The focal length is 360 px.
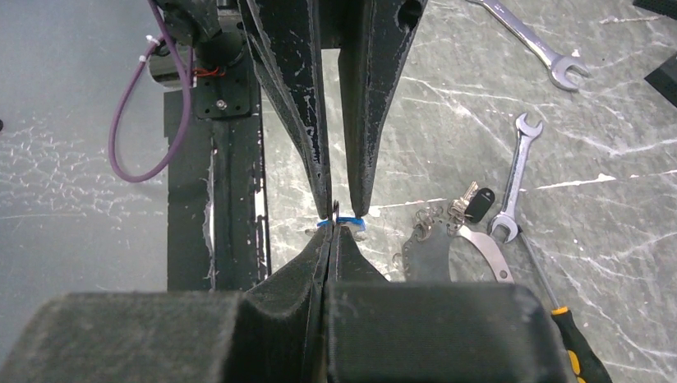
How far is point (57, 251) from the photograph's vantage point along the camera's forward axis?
434mm

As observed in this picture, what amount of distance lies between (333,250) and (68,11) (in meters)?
0.63

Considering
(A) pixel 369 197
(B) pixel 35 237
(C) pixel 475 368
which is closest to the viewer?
(C) pixel 475 368

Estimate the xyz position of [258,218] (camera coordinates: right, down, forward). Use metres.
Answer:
(-0.097, 0.032, 0.435)

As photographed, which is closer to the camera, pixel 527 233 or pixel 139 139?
pixel 527 233

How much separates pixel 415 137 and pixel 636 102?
0.977ft

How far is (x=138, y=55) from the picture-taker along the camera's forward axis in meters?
0.50

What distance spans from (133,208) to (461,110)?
0.43 meters

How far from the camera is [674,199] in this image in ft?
1.37

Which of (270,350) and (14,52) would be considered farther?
(14,52)

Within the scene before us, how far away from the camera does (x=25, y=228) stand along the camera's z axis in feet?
1.46

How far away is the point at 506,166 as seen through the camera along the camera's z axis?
438 mm

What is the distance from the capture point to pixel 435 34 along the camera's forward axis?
491mm

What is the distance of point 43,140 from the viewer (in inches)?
18.62

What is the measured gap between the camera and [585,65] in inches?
18.42

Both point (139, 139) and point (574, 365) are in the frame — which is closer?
point (574, 365)

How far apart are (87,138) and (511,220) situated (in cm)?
54.5

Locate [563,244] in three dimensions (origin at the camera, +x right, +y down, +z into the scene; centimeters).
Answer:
(26.6, 6.3, 41.1)

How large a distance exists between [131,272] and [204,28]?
0.29 metres

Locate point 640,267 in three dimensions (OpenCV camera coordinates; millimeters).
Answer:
(352, 88, 401)

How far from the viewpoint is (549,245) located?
1.350 ft

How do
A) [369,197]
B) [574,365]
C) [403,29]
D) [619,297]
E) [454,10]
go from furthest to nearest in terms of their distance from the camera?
[454,10], [619,297], [574,365], [369,197], [403,29]

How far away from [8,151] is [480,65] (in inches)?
24.90
